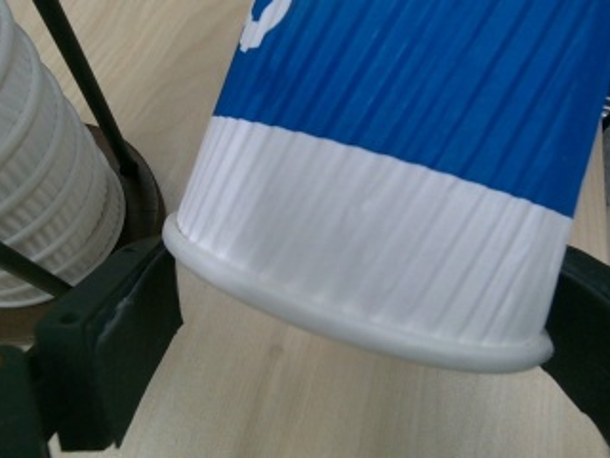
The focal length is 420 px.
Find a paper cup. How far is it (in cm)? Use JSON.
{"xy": [376, 214], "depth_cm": 6.9}
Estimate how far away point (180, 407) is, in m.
0.166
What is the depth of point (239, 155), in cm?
6.5
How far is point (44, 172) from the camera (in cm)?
12.3
